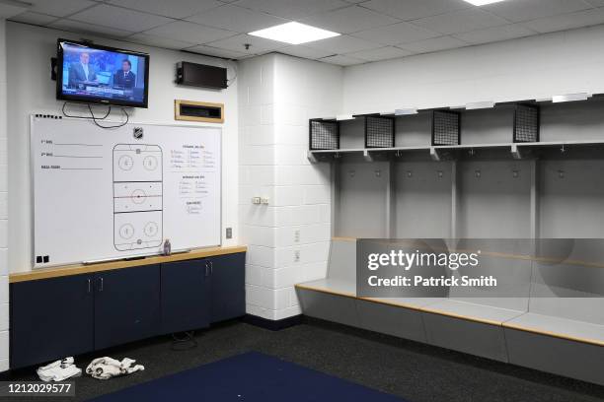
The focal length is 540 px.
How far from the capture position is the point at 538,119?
14.5 ft

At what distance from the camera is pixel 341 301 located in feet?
17.0

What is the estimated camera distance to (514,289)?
178 inches

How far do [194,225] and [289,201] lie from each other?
0.97m

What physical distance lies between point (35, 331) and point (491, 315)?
3572 mm

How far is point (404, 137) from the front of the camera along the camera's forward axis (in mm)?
5355

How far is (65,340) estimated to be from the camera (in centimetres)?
429

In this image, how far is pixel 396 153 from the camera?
5.24 metres

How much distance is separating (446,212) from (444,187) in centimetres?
23

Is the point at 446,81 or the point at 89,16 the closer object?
the point at 89,16

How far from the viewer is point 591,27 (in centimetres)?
419

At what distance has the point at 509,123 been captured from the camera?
4.64m

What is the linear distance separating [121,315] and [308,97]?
110 inches

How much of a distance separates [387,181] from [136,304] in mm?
2673

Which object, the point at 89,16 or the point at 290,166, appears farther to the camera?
the point at 290,166

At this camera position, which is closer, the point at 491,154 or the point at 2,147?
the point at 2,147

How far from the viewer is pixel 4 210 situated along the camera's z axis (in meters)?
3.95

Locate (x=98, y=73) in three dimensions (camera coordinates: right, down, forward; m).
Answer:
(-1.65, -1.04, 4.34)

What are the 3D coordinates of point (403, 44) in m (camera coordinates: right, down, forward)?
(0.91, -1.41, 4.84)

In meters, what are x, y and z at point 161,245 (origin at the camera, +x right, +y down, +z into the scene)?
(-1.32, 0.42, 5.03)

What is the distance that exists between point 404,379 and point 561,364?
113 cm
